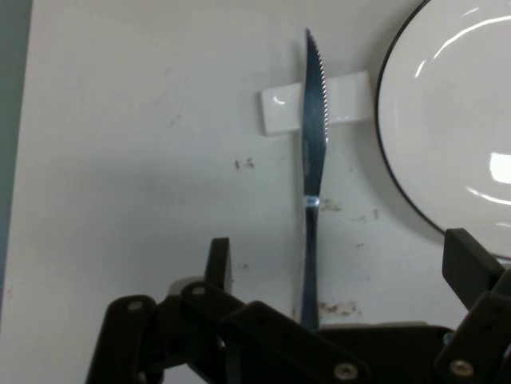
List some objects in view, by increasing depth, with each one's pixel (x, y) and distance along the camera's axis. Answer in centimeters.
white plate: [444, 106], 31.5 cm
silver table knife: [314, 118], 31.8 cm

